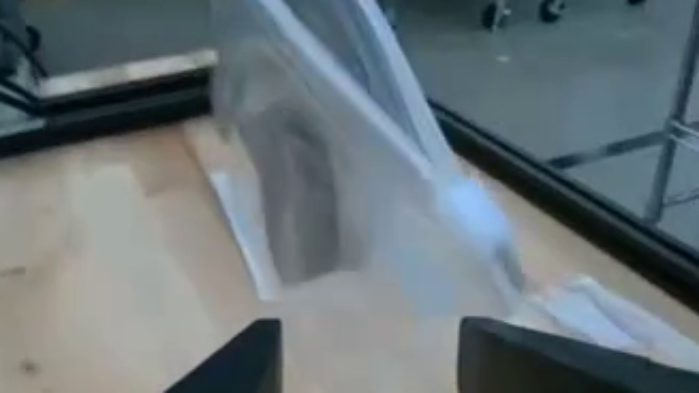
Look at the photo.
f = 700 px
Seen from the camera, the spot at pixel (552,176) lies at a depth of 45.9 cm.
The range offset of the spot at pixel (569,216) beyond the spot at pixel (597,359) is 35.6 cm.
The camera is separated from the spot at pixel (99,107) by 59.7 cm.
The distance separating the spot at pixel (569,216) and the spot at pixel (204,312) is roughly 22.9 cm.
